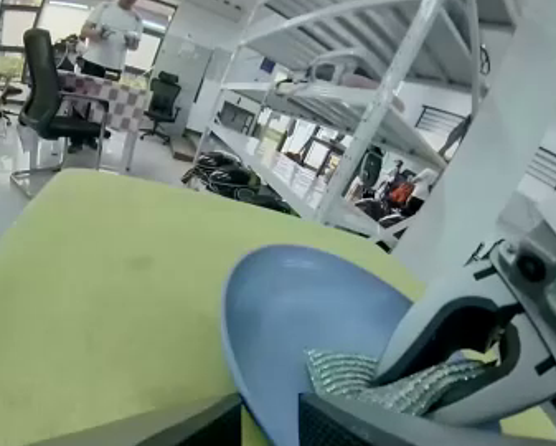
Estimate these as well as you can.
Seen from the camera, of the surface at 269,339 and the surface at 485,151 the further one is the surface at 485,151.
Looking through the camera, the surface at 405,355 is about 13 cm away.
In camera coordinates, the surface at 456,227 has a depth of 93 cm.
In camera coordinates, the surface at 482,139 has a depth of 85 cm.
